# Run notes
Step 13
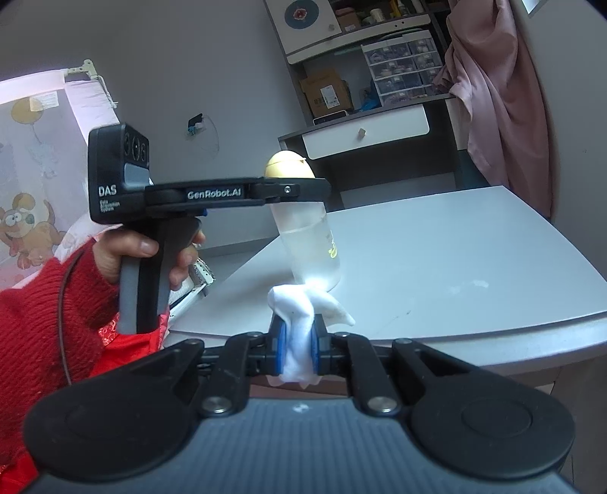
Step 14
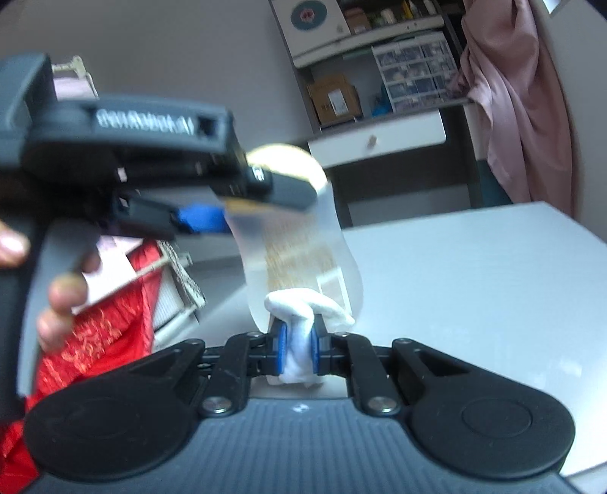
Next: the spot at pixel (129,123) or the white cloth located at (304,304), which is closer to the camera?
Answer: spot at pixel (129,123)
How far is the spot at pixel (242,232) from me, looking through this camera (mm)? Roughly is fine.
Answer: 165
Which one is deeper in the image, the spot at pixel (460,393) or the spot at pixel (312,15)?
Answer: spot at pixel (312,15)
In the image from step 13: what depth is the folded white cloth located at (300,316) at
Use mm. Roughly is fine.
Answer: 121
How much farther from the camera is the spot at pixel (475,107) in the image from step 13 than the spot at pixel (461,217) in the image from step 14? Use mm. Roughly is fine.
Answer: 459
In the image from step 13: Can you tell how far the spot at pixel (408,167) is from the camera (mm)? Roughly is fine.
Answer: 1549
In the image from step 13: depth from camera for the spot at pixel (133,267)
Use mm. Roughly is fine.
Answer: 199
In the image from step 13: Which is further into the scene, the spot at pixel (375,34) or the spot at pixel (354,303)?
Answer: spot at pixel (375,34)
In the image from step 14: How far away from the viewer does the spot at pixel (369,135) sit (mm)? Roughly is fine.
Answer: 1007
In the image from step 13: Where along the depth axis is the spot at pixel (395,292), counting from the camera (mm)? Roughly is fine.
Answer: 223
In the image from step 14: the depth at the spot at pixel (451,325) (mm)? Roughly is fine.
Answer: 158
